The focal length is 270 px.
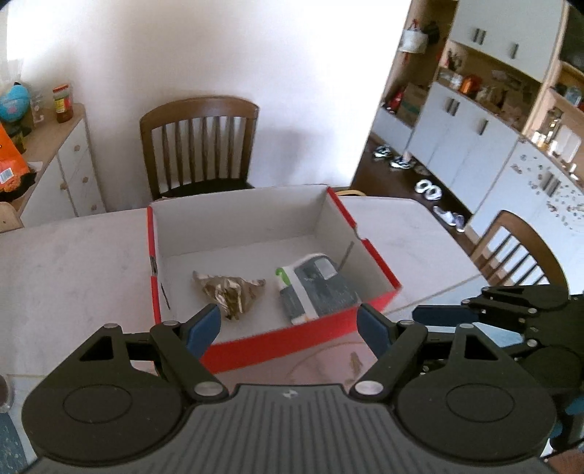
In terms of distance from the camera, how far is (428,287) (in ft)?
1.540

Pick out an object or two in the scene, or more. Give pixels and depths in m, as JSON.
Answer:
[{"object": "grey-and-white packet", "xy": [313, 288], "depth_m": 0.373}, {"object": "red box", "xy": [302, 334], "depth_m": 0.285}, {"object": "table", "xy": [73, 263], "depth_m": 0.356}, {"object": "crumpled foil wrapper", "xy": [228, 292], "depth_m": 0.345}]

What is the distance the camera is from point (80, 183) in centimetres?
74.8

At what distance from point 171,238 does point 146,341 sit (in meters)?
0.329

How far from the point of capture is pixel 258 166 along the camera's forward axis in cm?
122.7

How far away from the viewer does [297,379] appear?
320 millimetres

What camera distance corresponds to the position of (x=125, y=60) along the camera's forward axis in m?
0.669

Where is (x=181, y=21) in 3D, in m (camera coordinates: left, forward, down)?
(0.365, 0.646, -0.757)

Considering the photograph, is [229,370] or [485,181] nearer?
[229,370]

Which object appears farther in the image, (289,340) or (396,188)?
(396,188)

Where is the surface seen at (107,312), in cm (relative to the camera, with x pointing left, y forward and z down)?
(26.1, 32.1, 10.0)

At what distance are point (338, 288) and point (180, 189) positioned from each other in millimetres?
900

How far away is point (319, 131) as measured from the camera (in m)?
1.195

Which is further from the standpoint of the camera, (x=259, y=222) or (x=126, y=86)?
(x=126, y=86)

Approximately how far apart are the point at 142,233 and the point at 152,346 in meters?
0.410

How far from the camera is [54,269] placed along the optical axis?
337 mm

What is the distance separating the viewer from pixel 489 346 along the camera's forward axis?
0.221 ft

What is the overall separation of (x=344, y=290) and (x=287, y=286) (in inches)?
3.06
